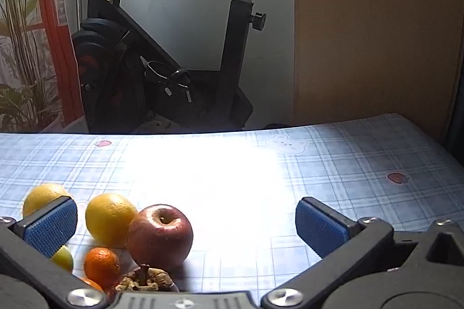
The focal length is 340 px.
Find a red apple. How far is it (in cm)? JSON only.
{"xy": [160, 237], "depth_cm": 28.8}
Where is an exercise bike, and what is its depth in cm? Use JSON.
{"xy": [132, 83], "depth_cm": 128.4}
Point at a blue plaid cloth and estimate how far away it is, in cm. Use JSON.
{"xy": [238, 186], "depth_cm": 42.2}
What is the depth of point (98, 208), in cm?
33.3
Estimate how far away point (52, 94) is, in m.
1.19
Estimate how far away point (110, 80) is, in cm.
132.5
